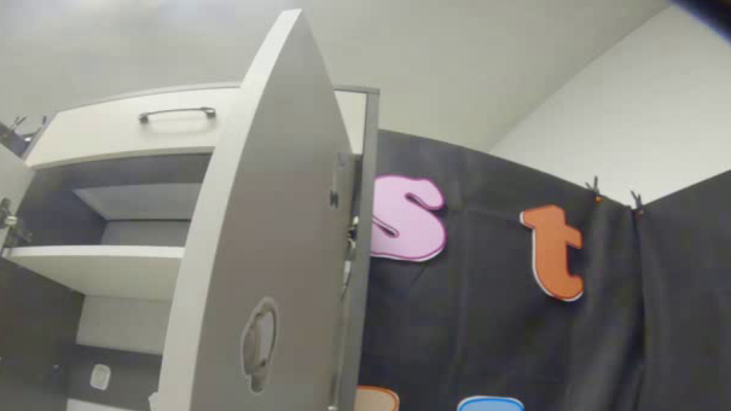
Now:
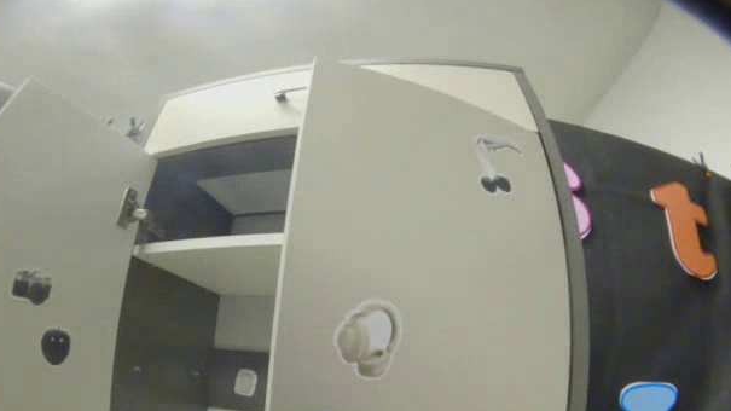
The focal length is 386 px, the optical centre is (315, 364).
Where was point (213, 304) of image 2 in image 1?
[77, 303]
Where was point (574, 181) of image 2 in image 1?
[436, 201]
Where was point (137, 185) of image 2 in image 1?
[11, 194]
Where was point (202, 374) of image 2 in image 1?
[62, 366]
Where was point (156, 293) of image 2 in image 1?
[21, 291]
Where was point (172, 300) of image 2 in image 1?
[36, 298]
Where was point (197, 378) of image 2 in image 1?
[57, 371]
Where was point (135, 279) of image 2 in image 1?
[1, 279]
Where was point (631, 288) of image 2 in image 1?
[480, 306]
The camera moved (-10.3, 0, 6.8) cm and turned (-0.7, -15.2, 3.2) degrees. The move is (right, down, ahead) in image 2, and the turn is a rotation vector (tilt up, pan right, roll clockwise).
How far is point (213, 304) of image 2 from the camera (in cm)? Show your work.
Match in image 1: (77, 303)
Lens distortion: too large to triangulate
Depth ≈ 65.9 cm
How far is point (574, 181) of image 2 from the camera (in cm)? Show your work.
Match in image 1: (436, 201)
Lens distortion: too large to triangulate
Depth ≈ 58.4 cm
